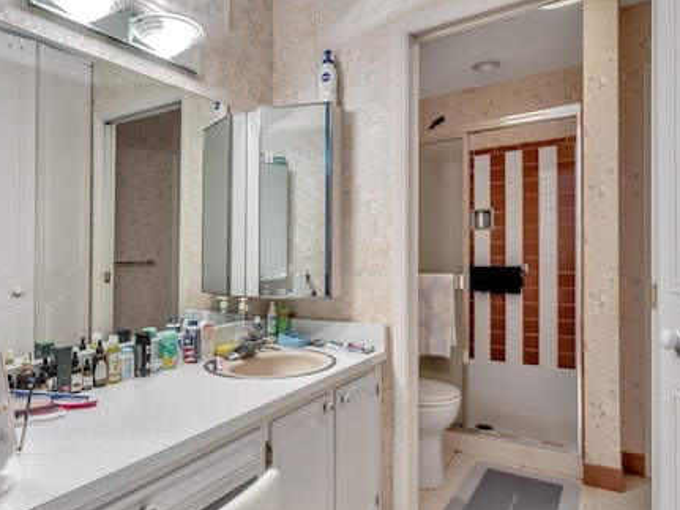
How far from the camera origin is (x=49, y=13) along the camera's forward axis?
4.20 ft

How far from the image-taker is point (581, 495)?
2.26 m

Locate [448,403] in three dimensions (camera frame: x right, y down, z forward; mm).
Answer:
(562, 779, 2387)

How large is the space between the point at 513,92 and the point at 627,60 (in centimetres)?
88

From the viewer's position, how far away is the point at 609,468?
90.8 inches

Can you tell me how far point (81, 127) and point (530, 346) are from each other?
3095 mm

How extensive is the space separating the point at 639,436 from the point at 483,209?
1.72m

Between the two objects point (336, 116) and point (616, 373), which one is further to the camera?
point (616, 373)

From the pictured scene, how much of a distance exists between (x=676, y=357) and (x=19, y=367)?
1.67m

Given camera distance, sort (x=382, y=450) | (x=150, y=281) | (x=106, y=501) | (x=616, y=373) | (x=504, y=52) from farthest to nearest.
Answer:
1. (x=504, y=52)
2. (x=616, y=373)
3. (x=382, y=450)
4. (x=150, y=281)
5. (x=106, y=501)

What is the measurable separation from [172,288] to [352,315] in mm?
750

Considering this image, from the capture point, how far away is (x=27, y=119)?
1.21 m

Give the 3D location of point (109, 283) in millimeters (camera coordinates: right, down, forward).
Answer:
(-761, 94, 1425)

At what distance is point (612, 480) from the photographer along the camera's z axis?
2.30m

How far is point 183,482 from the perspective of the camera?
94 cm

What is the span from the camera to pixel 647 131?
2.40m

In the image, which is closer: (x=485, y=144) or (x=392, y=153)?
(x=392, y=153)

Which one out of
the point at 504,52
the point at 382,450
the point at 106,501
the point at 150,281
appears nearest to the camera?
the point at 106,501

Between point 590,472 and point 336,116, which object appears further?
point 590,472

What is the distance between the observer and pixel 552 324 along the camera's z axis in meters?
3.26

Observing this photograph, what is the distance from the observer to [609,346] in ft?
7.54

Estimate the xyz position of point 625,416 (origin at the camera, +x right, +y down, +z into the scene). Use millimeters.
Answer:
(1502, 854, 2476)

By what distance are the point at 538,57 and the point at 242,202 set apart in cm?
222
